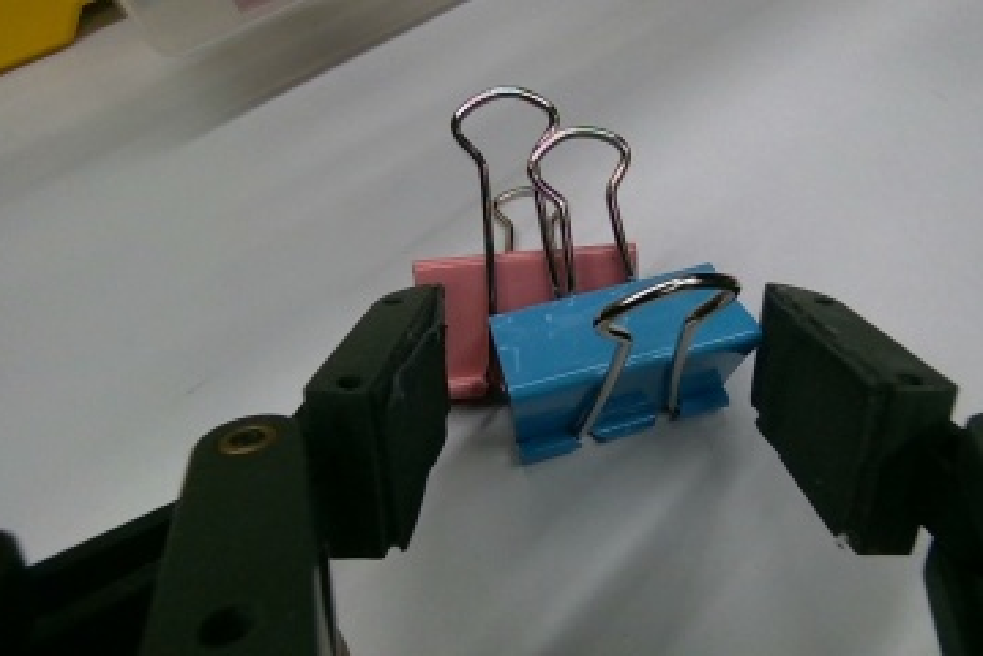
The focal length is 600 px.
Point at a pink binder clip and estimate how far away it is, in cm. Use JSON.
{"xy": [495, 280], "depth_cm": 10.3}
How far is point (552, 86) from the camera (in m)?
0.16
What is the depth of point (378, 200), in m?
0.14
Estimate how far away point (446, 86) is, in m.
0.16
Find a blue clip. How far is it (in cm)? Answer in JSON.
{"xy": [591, 389], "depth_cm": 9.7}
